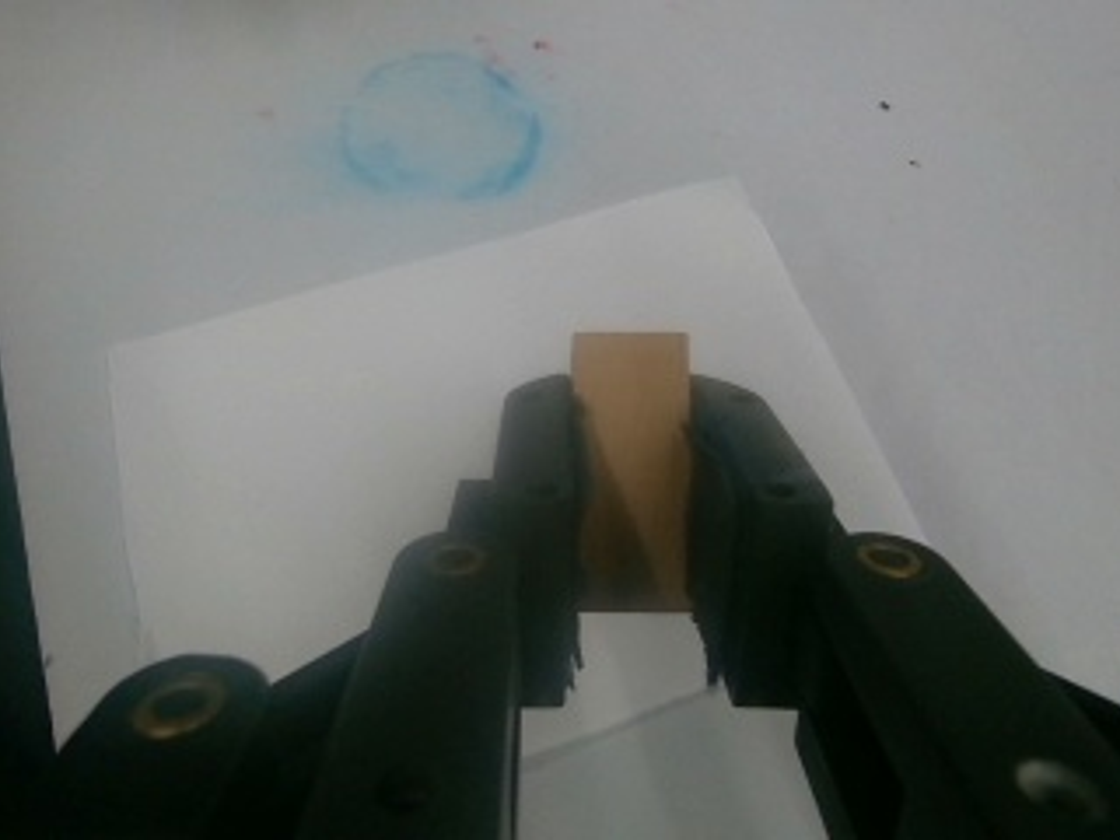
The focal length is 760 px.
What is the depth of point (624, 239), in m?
0.175
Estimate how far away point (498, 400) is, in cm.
15.9
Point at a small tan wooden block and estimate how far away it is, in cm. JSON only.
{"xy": [631, 365], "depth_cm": 10.5}
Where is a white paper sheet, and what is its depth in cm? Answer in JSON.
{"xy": [306, 411], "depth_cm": 15.6}
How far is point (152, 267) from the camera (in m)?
0.166
